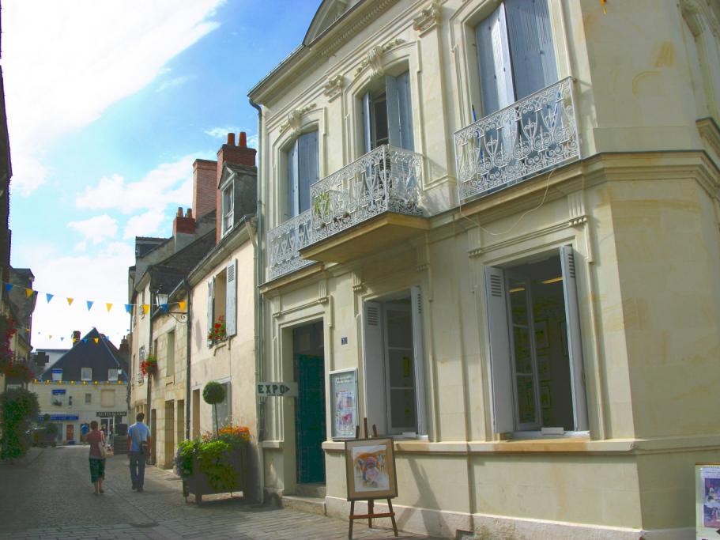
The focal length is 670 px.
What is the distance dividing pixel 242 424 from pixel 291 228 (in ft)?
13.7

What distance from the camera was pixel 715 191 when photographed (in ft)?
23.8

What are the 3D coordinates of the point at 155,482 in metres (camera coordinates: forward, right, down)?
(15.94, -4.84, 5.03)

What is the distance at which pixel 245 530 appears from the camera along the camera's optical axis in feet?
29.3

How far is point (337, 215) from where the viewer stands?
9.51 metres

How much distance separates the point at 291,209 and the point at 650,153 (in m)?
6.85

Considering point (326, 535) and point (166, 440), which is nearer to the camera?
point (326, 535)

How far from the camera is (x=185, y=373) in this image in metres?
17.8

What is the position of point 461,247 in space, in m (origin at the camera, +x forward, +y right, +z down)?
(8.14, 1.24, -0.27)

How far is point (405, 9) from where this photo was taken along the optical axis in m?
9.58

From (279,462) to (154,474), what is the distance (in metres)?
8.30

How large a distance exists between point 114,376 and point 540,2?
55272 millimetres

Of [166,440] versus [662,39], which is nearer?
[662,39]

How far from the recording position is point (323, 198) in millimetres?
9857

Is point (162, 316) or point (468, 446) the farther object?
point (162, 316)

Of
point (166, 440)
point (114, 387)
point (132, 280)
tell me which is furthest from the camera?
point (114, 387)

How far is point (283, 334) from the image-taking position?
38.6 ft

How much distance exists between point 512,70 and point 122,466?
18.7 meters

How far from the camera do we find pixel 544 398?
8329 mm

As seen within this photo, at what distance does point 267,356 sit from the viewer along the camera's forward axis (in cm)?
1210

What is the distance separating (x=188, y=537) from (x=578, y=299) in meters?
5.67

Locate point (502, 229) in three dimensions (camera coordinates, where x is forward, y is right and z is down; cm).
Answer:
(764, 162, -46)

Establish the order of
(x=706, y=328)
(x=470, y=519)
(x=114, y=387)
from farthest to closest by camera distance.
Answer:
(x=114, y=387)
(x=470, y=519)
(x=706, y=328)
